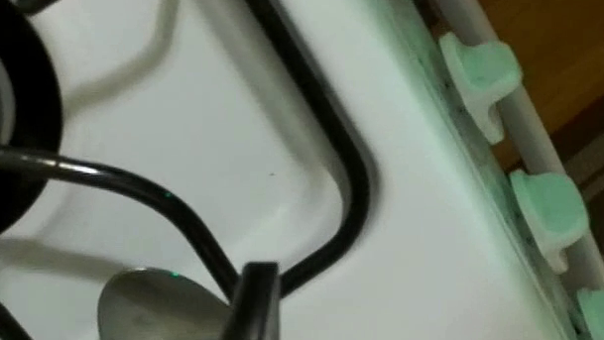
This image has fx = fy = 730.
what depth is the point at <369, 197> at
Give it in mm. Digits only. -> 244
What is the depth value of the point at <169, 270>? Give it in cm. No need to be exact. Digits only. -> 25
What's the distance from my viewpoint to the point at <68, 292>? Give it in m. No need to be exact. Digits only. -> 0.25
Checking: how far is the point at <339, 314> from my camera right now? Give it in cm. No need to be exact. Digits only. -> 25
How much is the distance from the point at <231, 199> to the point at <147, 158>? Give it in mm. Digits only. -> 31
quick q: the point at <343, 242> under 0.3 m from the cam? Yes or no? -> Yes
